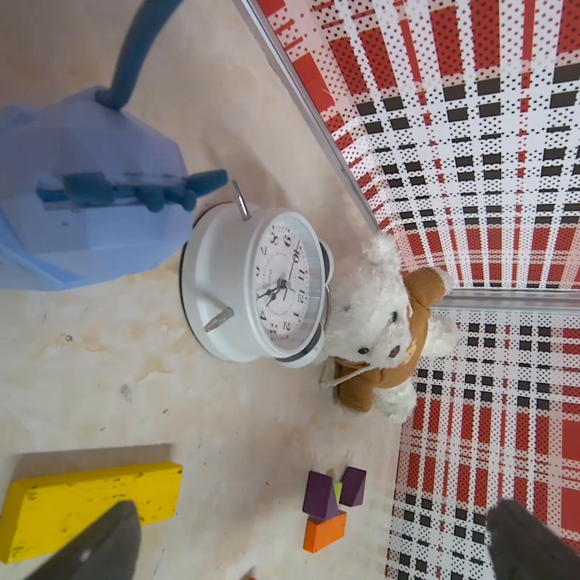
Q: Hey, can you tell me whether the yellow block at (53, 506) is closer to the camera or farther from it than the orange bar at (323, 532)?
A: closer
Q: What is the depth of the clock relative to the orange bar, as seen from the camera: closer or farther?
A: closer
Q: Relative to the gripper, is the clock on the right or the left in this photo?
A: left
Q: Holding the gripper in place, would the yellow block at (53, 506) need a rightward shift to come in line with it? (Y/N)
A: Y
